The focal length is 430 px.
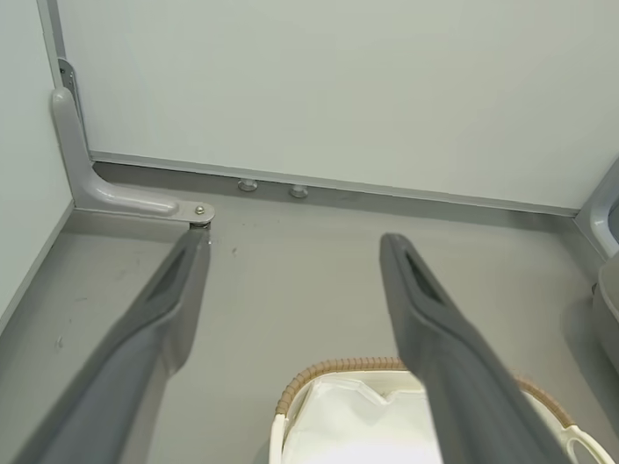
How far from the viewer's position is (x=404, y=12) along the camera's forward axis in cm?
59.1

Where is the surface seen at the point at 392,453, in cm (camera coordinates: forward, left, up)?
(45.7, -8.7, -23.3)

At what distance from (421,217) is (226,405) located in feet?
1.772

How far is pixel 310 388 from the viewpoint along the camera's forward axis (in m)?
0.409

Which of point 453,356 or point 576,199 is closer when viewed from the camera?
point 453,356

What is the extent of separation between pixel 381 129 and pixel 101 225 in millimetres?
492

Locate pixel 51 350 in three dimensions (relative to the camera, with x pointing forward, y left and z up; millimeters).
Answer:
(524, 329, -152)

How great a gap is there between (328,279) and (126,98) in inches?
16.92

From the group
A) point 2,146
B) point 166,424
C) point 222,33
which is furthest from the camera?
point 222,33

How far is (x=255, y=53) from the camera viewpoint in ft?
2.011

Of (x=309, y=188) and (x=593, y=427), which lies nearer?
(x=593, y=427)

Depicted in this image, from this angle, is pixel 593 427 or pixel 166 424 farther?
pixel 593 427

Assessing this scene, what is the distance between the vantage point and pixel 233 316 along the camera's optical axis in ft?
2.025

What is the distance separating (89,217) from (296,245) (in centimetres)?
35.7

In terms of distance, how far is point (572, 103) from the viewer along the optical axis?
705 millimetres

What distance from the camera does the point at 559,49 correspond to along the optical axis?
2.111ft

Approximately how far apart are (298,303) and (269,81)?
342 millimetres

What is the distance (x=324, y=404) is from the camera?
423mm

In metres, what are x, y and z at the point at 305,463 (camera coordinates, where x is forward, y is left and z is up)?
(0.419, 0.003, -0.225)

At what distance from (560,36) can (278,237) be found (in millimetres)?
526

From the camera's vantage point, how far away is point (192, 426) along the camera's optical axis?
0.495 metres

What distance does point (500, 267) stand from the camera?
0.805 m

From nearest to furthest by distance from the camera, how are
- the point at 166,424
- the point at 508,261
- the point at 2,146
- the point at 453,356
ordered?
the point at 453,356 → the point at 2,146 → the point at 166,424 → the point at 508,261
